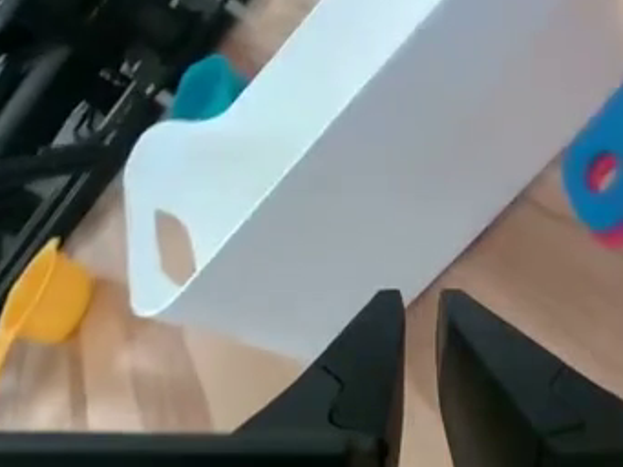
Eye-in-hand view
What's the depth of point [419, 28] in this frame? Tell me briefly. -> Point [419, 28] lies at roughly 0.156 metres from the camera.
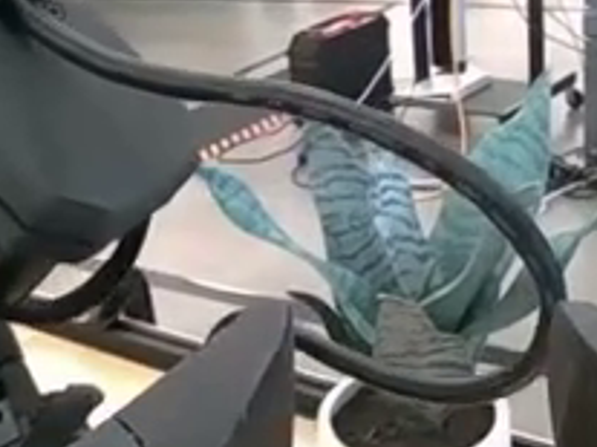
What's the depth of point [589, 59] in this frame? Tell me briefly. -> Point [589, 59] lies at roughly 3.322 metres from the camera.
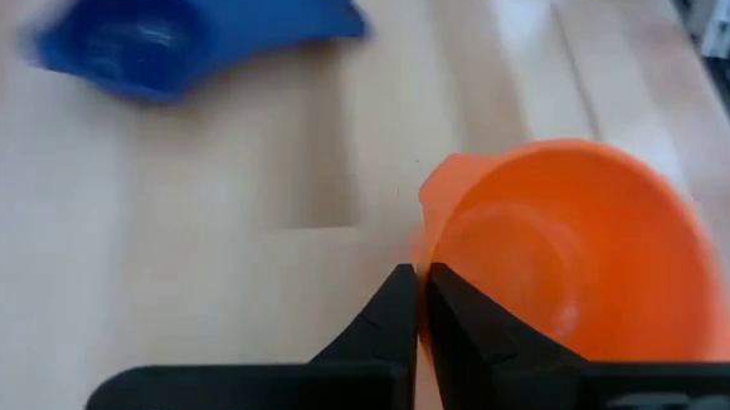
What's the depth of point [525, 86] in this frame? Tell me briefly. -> Point [525, 86] lies at roughly 0.235 metres from the camera.
